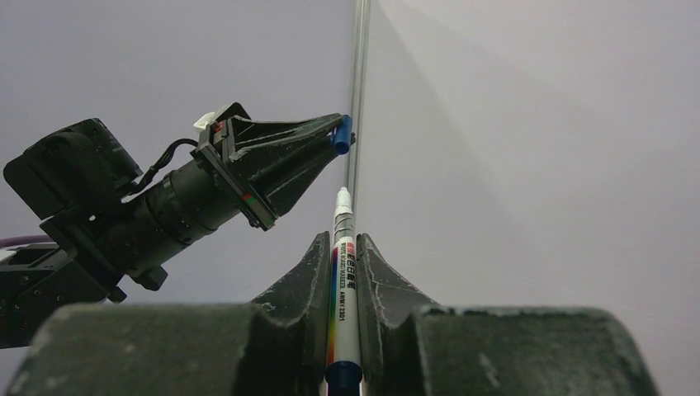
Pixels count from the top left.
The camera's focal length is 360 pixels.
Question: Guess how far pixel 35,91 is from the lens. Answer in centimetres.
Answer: 54.3 cm.

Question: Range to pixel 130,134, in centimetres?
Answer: Roughly 61.9 cm.

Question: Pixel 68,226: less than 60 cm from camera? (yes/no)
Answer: Yes

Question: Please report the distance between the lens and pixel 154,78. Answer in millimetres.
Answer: Close to 635 mm.

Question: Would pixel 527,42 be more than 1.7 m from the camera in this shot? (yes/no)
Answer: No

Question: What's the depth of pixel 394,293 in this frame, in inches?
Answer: Its depth is about 3.3 in.

